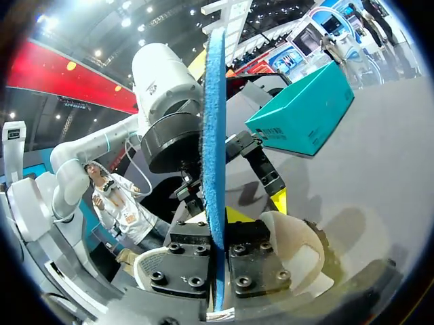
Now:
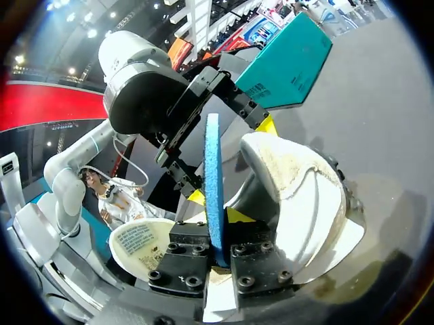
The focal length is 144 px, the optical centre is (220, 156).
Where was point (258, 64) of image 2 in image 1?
[282, 114]
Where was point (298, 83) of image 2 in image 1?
[314, 137]
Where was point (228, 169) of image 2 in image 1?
[231, 198]
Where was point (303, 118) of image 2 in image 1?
[311, 172]
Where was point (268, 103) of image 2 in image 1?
[282, 146]
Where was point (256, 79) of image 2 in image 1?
[276, 124]
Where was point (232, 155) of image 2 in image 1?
[237, 186]
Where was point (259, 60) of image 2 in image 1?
[283, 110]
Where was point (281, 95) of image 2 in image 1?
[295, 143]
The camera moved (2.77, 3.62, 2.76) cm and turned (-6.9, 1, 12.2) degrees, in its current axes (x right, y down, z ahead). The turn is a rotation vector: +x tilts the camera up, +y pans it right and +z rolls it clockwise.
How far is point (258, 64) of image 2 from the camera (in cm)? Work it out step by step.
Match in image 1: (282, 114)
Lens distortion: too large to triangulate
Estimated depth ≈ 25.2 cm
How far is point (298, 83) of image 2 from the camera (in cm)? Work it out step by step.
Match in image 1: (314, 137)
Lens distortion: too large to triangulate
Estimated depth ≈ 25.9 cm
